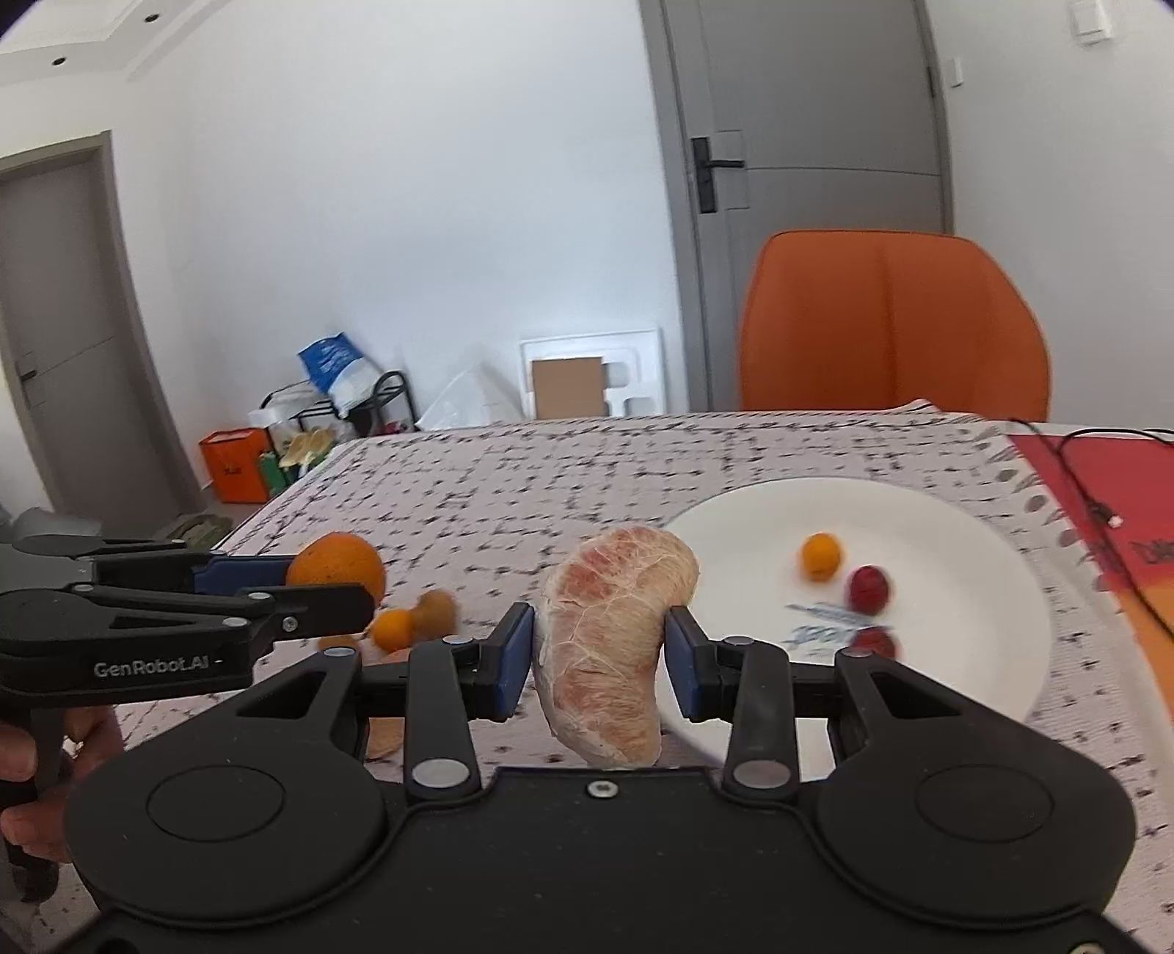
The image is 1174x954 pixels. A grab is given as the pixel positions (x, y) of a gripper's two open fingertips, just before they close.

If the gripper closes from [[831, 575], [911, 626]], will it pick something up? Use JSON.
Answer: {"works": false, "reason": "blocked"}

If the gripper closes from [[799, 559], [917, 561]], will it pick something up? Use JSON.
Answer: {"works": false, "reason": "misses"}

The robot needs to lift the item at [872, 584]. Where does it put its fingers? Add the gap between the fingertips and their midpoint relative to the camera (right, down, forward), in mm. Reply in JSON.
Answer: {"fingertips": [[825, 591], [909, 603]], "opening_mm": 45, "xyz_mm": [134, 57, 251]}

